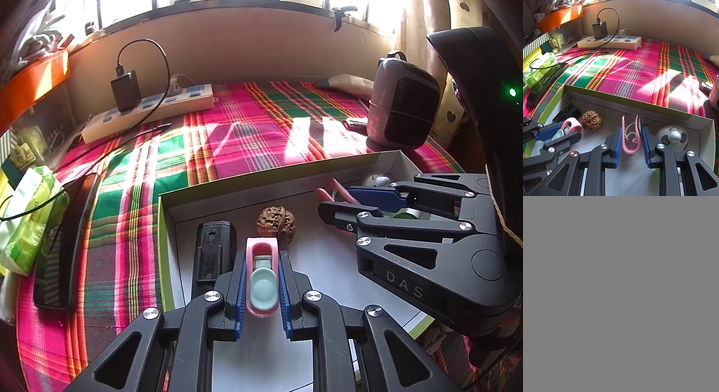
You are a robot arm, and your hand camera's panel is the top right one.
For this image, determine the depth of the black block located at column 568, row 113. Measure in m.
0.135
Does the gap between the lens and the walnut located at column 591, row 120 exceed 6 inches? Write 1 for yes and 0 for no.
0
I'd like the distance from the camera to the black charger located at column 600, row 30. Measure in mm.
294
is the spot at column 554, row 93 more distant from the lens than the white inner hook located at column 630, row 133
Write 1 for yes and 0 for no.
1
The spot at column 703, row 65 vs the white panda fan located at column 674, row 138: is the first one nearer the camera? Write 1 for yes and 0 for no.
0
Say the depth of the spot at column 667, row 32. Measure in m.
0.320
